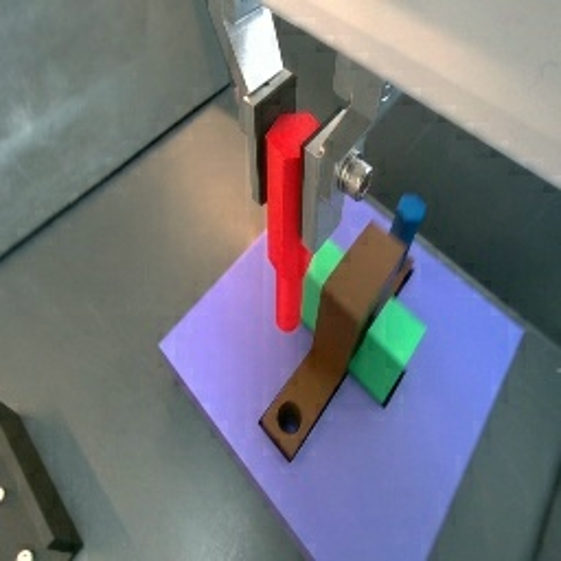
1. What's the length of the vector from the point at 187,364 to the point at 224,104? Report lengths in centimetres. Format: JSON
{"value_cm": 34.7}
2. What's the length of the vector from the point at 356,340 to the point at 29,351? Report lengths in centimetres. Format: JSON
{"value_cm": 32.6}
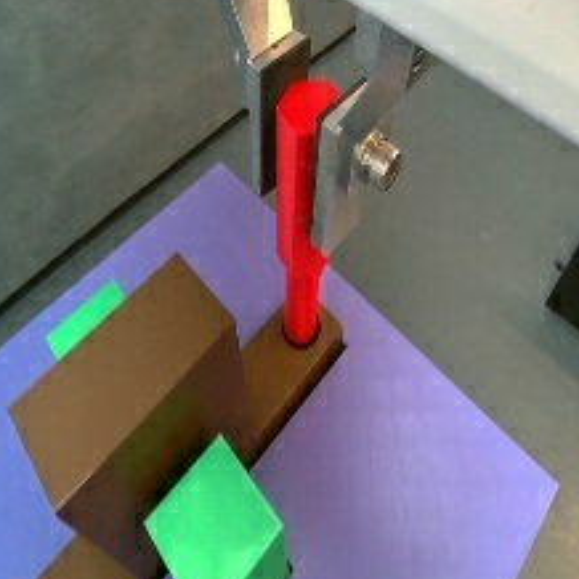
3. What's the length of the vector from the point at 11,30 to the point at 444,282? Report lengths in centimetres. Format: JSON
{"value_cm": 33.8}
4. What's the length of the vector from the point at 548,139 to the point at 227,208? Report lengths in centimetres. Format: JSON
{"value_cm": 29.2}
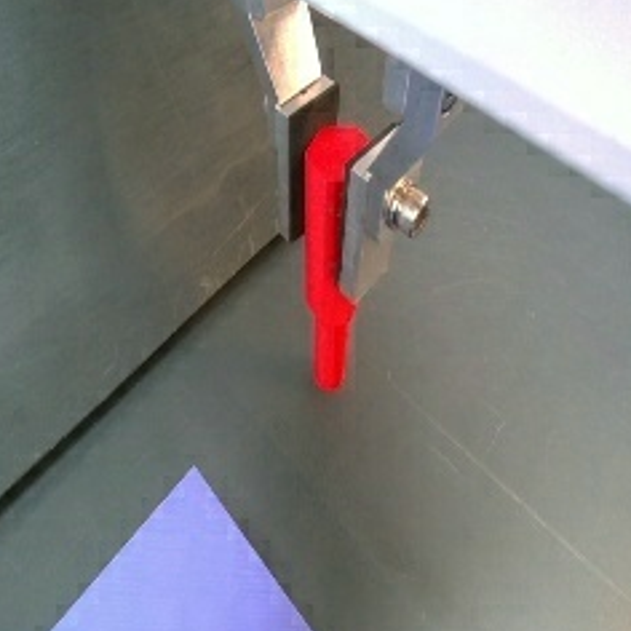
5. What's the length of the vector from the point at 143,167 to the point at 338,54? Report lengths in centimetres. Format: JSON
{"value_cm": 13.8}
6. What's the length of the vector from the point at 605,576 to the point at 311,300? Report lengths in centimetres. Format: JSON
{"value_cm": 14.0}
